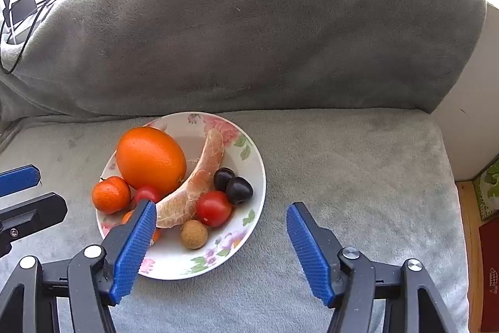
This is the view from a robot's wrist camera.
After the wrist spins the camera 180 degrees about its viewing axis, where does the flowered white plate at <167, 260> appear, left or right?
Right
On a mirror-reversed display of this view, which side of the peeled pale citrus segment at <178, 207> would the big grey cushion backrest at <283, 21> show up on, left or right?
Left
